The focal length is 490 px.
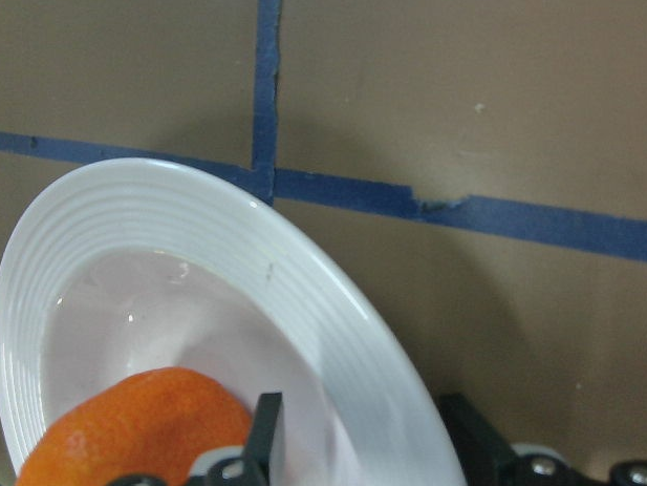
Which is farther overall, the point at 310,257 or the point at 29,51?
the point at 29,51

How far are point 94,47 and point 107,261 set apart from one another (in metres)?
0.093

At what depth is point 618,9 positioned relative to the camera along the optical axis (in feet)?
0.362

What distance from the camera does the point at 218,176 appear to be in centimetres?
18.1

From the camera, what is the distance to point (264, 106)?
0.541ft

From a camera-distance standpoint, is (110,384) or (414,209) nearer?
(414,209)

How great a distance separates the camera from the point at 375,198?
0.491 feet

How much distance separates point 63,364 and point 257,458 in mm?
140

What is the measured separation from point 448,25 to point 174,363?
163 mm

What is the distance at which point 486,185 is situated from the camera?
13.3 cm

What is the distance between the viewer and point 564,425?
5.26 inches

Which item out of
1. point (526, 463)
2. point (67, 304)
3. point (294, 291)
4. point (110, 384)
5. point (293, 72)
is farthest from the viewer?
point (110, 384)

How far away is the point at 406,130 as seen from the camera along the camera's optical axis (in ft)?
0.463

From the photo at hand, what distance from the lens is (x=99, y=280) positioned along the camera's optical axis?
7.43 inches

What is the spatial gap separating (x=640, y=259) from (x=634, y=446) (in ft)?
0.163

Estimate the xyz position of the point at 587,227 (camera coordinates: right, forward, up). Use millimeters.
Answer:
(66, 122, 4)

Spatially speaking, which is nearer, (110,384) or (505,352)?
(505,352)

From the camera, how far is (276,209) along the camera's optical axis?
0.170 metres

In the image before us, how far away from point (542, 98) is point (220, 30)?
109 millimetres

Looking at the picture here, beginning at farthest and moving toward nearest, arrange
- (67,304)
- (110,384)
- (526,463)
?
(110,384) → (67,304) → (526,463)

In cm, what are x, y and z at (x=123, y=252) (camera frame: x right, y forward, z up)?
(-7.0, 17.2, -0.3)

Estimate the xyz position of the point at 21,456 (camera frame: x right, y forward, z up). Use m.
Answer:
(-0.143, 0.230, -0.101)

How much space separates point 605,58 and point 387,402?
0.319 ft
